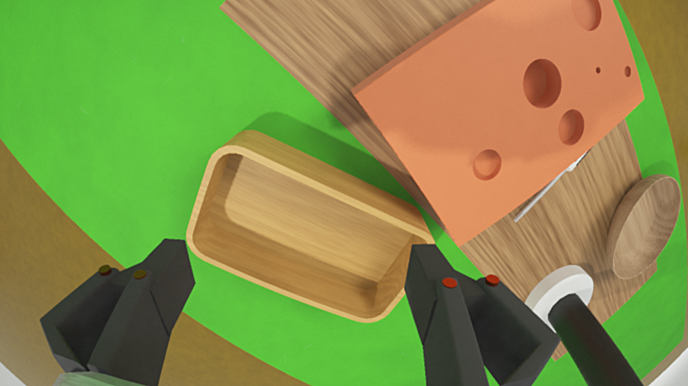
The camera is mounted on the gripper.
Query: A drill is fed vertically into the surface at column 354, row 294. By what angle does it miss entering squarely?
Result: Around 90 degrees
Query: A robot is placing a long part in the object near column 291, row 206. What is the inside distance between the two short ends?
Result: Around 15.3 centimeters
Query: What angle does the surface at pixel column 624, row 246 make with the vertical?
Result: Around 90 degrees
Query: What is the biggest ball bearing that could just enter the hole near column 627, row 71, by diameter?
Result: Around 0.9 centimeters
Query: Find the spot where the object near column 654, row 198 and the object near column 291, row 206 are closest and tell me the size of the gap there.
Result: Around 21.0 centimeters
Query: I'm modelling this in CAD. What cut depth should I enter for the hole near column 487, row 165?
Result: Around 0.6 centimeters
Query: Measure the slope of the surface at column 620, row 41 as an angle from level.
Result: Around 0 degrees
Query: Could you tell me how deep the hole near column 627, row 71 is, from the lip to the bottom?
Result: Around 0.4 centimeters
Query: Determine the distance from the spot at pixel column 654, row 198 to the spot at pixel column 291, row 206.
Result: Around 40.6 centimeters
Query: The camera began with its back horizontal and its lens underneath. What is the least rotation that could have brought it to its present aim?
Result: Around 24 degrees
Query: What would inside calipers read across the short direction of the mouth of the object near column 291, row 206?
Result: Around 8.3 centimeters
